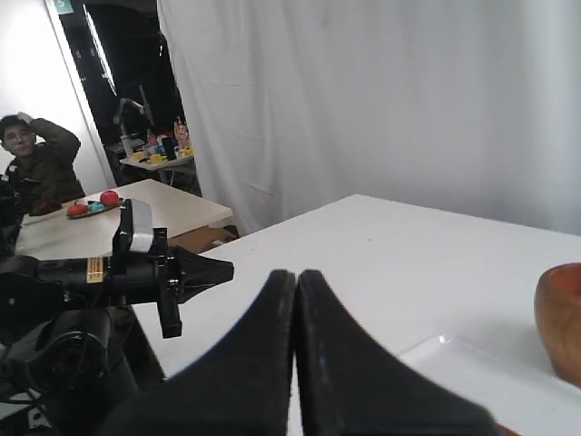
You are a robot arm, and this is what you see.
Question: How far is the spot at [388, 247] from where the picture was taken?
Answer: Roughly 91.2 cm from the viewpoint.

Question: So how far away from us is the spot at [384, 163] in this picture?
Answer: I'd say 129.8 cm.

Question: Point to the white curtain, then give the depth in cm.
Answer: [381, 91], 120.9 cm

